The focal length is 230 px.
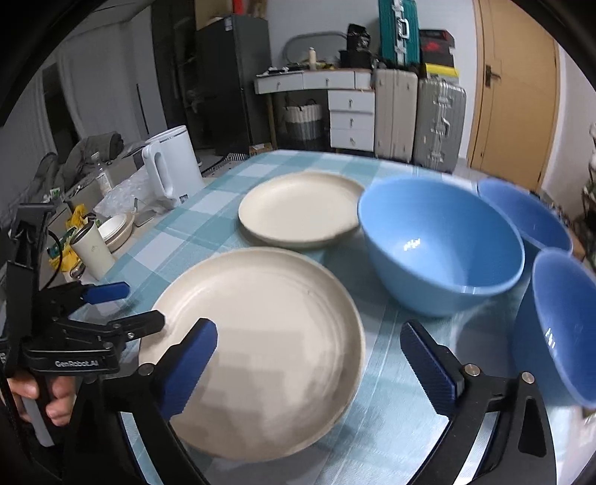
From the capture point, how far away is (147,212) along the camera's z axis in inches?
25.91

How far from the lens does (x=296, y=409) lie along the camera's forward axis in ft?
0.49

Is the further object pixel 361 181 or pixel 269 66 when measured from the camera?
pixel 269 66

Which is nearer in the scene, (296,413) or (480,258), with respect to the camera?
(296,413)

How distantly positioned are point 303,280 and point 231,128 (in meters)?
2.45

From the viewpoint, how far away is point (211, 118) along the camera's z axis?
7.397ft

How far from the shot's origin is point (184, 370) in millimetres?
71

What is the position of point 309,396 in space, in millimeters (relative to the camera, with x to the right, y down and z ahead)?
(8, 127, 160)

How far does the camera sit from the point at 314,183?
44.0 centimetres

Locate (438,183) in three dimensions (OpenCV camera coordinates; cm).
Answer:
(17.8, -7.9, 24.7)

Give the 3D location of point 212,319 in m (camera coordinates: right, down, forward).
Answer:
(-0.095, 0.083, 0.229)

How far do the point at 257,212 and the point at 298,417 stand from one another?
1.050ft

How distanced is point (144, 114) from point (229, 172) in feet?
11.10

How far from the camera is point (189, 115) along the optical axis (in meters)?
2.41

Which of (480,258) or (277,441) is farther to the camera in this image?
(480,258)

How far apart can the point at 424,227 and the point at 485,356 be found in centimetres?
18.2

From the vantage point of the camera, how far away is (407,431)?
12.6 centimetres

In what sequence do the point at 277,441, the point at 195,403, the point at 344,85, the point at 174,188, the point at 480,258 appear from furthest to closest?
the point at 344,85, the point at 174,188, the point at 480,258, the point at 195,403, the point at 277,441

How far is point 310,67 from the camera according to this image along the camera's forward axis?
158.8cm

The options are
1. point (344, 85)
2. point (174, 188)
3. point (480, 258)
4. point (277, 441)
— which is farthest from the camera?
point (344, 85)

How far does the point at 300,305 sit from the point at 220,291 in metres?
0.10

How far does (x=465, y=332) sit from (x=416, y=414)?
0.11 meters

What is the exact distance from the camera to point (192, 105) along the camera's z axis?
226.1 cm
